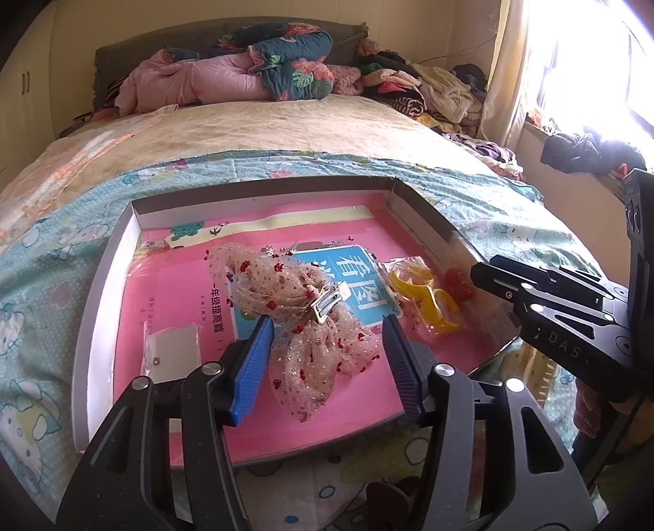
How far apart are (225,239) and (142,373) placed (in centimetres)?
14.0

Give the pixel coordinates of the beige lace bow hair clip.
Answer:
(303, 311)

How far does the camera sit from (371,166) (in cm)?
39.3

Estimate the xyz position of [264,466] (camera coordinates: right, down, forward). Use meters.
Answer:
(-0.032, 0.107, 0.094)

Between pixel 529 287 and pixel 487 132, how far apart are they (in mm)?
1877

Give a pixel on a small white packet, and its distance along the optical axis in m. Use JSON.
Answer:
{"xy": [172, 347], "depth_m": 0.123}

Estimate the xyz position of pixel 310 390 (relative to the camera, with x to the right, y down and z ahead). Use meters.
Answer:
(-0.008, 0.062, 0.108)

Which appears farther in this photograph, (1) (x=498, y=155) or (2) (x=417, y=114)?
(2) (x=417, y=114)

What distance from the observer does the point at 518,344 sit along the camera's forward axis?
153mm

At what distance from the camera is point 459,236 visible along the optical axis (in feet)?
0.71

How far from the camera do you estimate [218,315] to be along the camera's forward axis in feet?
0.53

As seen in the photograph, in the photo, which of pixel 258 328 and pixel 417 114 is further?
pixel 417 114

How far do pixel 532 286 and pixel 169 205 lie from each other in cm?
30.8

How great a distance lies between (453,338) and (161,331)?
20.3 centimetres

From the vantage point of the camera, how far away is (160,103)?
0.80 metres

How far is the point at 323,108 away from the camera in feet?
2.67

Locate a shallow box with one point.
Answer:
(94, 327)

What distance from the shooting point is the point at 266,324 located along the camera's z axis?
109 millimetres

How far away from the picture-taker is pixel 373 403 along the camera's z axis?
130 millimetres

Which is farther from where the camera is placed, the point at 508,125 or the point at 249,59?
the point at 508,125
